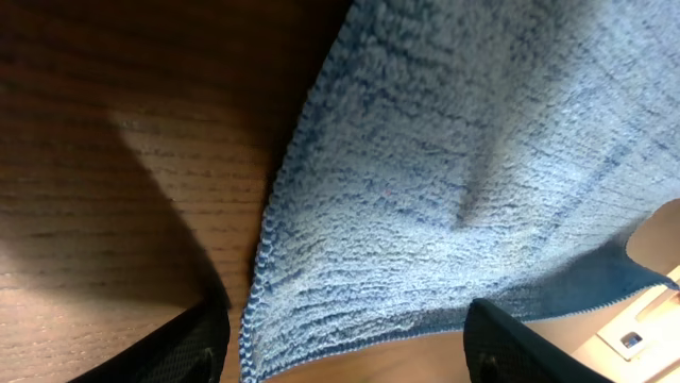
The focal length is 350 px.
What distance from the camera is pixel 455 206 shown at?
109 mm

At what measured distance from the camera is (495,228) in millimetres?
131

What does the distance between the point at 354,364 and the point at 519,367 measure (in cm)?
12.2

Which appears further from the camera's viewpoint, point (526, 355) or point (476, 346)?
point (476, 346)

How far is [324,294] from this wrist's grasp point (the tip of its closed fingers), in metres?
0.014

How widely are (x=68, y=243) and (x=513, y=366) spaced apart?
0.288 ft

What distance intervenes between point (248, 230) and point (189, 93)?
0.036 m

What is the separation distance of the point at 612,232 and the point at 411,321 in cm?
16.3

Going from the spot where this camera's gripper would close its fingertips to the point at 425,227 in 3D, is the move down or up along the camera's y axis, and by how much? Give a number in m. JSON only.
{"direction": "up", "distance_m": 0.023}

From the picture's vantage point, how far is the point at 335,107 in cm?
6.7

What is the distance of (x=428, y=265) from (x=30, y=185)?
114mm

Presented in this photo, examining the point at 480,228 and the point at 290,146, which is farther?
the point at 480,228

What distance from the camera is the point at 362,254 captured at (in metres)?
0.104

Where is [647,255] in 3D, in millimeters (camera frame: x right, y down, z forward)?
(335, 70, 375)

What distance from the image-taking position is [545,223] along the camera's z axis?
0.154 m

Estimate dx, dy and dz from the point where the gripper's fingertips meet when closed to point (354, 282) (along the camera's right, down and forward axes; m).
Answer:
(0.005, -0.004, 0.018)

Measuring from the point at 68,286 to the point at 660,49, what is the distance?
0.581 feet

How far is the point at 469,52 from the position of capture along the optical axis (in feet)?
0.241

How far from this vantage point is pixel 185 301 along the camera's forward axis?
88mm

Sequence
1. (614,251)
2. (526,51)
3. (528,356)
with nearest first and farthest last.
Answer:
(528,356)
(526,51)
(614,251)

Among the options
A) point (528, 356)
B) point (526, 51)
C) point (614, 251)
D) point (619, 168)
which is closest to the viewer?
point (528, 356)

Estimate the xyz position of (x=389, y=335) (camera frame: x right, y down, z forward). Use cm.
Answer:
(1.9, 5.9, 14.2)

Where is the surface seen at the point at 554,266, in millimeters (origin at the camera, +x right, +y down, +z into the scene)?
(125, 44, 202)

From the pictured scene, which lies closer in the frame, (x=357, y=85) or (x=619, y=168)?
(x=357, y=85)

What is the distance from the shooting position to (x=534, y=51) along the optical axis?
8.4 centimetres

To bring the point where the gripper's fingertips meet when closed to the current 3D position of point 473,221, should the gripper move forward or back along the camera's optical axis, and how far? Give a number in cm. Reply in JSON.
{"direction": "forward", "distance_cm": 2.5}

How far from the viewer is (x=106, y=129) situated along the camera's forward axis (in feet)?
0.178
